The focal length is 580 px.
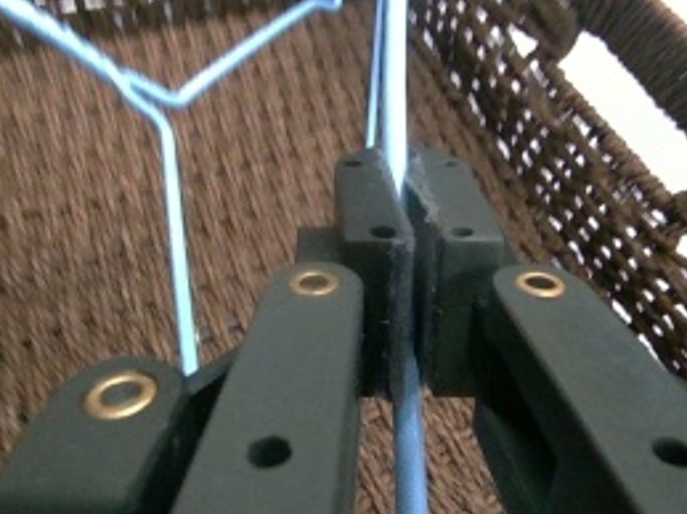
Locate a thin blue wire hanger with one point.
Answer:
(393,51)

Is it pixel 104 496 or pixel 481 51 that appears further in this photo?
pixel 481 51

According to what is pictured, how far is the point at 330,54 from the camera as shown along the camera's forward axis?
1.025ft

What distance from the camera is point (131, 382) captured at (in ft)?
0.217

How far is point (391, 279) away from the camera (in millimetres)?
88

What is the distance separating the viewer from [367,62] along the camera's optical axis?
1.038 feet

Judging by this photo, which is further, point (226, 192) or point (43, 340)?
point (226, 192)

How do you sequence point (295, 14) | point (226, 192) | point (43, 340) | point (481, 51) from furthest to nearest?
point (295, 14), point (481, 51), point (226, 192), point (43, 340)

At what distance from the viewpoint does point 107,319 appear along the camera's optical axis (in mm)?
216

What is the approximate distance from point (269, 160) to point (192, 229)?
0.052 metres

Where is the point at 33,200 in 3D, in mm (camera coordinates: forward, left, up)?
(234, 125, 23)

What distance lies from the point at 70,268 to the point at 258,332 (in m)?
0.179

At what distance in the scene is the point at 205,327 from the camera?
22.1 centimetres

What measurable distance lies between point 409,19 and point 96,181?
199 mm

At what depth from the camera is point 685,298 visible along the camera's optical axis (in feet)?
0.730

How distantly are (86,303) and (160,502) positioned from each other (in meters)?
0.178

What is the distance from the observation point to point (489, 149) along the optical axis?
11.69 inches

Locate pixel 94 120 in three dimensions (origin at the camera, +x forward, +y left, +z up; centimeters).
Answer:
(25.9, 11.2, 6.1)
